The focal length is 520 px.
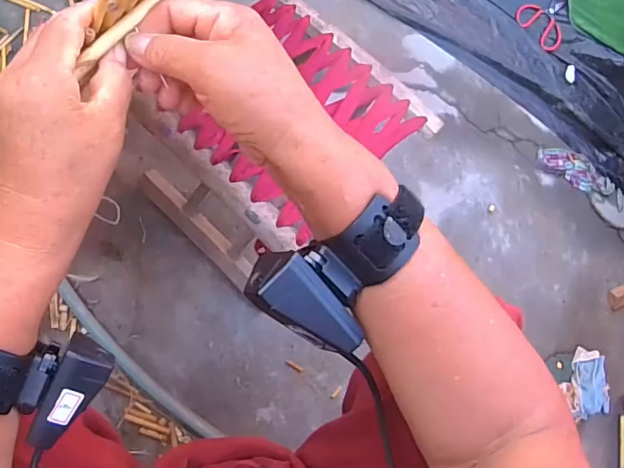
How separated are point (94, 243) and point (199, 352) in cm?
23.7

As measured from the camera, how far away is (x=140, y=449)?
2.287ft

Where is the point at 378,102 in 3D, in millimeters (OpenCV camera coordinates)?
(83, -150, 592)

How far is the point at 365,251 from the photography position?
0.26m

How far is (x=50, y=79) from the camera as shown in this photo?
0.669ft

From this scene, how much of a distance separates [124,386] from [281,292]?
0.55 m

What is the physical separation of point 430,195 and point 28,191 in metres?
0.78

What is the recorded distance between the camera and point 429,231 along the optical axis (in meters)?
0.28

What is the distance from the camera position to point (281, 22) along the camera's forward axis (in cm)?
59.5

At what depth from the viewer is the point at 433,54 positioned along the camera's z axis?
1.01 metres

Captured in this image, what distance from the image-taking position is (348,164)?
0.26 meters

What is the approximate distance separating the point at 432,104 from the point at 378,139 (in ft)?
1.39

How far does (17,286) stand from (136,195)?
606 mm

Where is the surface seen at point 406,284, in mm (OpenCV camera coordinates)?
(50, 25, 270)

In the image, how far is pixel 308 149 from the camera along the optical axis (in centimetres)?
25.4

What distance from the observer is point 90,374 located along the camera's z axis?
10.01 inches

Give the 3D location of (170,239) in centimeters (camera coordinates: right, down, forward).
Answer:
(-21.7, 0.8, 77.5)
